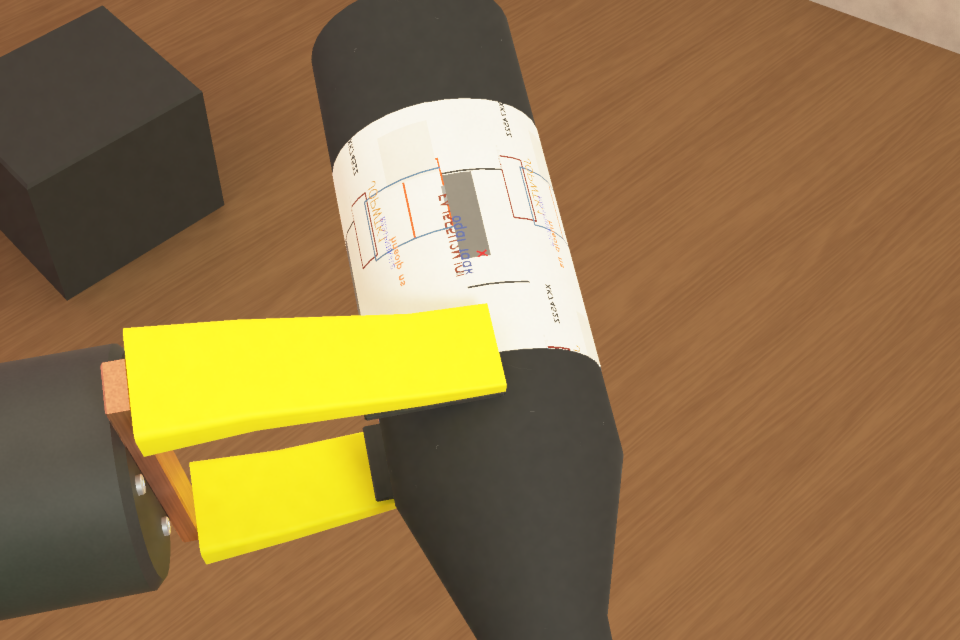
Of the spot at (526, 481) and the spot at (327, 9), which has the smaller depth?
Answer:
Looking at the spot at (526, 481) and the spot at (327, 9), what sits nearer the lens is the spot at (526, 481).
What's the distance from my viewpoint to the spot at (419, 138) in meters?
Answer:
In camera coordinates, the spot at (419, 138) has a depth of 0.36 metres.
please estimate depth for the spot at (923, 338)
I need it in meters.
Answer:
From the lens, the spot at (923, 338) is about 1.85 metres away.
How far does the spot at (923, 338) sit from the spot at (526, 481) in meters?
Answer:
The direct distance between the spot at (526, 481) and the spot at (923, 338) works out to 1.65 metres.
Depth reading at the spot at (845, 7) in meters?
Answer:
The spot at (845, 7) is at a depth of 2.26 metres.
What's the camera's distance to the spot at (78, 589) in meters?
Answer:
In this image, the depth of the spot at (78, 589) is roughly 0.32 metres.
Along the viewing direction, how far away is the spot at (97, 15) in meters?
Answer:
The depth of the spot at (97, 15) is 1.88 metres.
